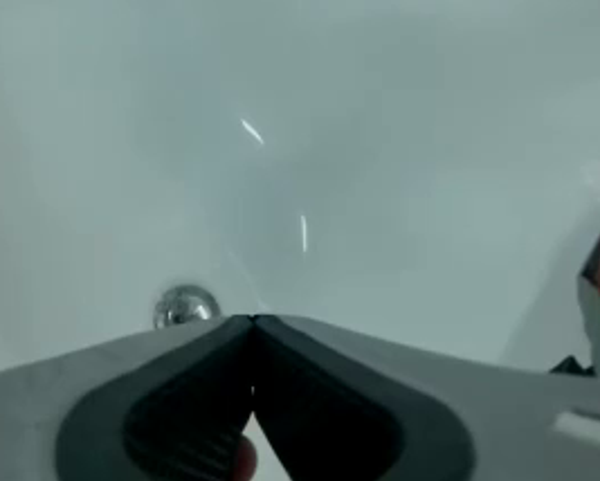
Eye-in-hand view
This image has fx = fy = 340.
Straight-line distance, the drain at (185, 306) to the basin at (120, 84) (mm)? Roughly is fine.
The distance of the drain at (185, 306) from the basin at (120, 84) is about 275 mm.
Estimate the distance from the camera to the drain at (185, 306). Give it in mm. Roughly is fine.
The distance from the camera to the drain at (185, 306) is 343 mm.
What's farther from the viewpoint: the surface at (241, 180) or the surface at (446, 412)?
Between the surface at (241, 180) and the surface at (446, 412), the greater distance from the camera belongs to the surface at (241, 180).
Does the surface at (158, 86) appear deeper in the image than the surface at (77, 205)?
yes
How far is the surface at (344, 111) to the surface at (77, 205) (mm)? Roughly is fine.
The segment joining the surface at (344, 111) and the surface at (77, 205) has a length of 311 mm.
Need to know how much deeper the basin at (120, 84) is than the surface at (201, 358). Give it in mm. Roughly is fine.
Relative to the surface at (201, 358), the basin at (120, 84) is further back by 259 mm.
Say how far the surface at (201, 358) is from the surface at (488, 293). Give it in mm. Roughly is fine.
Straight-line distance, the surface at (201, 358) to the surface at (488, 293): 304 mm.
